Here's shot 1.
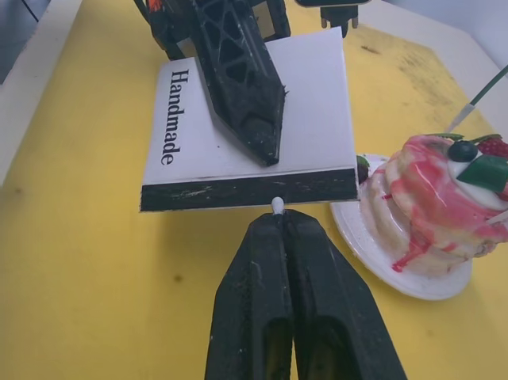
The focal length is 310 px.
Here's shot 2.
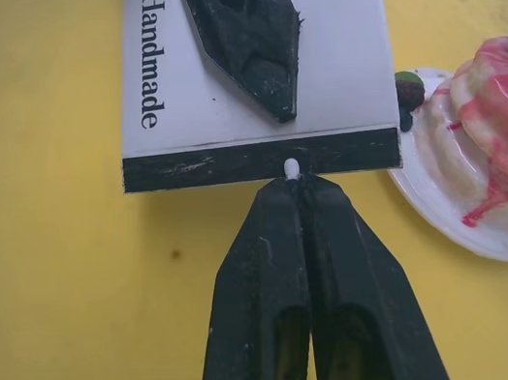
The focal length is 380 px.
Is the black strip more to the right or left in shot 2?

right

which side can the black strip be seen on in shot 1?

right

